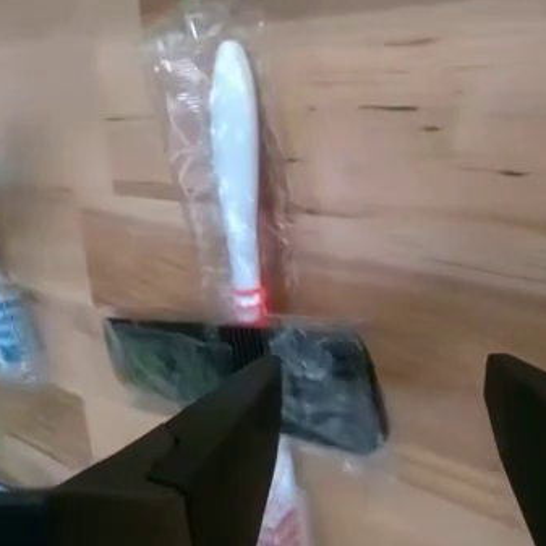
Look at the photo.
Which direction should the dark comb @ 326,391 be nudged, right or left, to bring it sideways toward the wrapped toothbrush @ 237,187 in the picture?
Left
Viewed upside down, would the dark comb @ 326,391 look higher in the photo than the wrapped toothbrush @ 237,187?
Yes
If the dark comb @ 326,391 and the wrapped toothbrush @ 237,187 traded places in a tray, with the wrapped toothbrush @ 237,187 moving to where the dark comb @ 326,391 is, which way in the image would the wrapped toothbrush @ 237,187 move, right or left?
Right
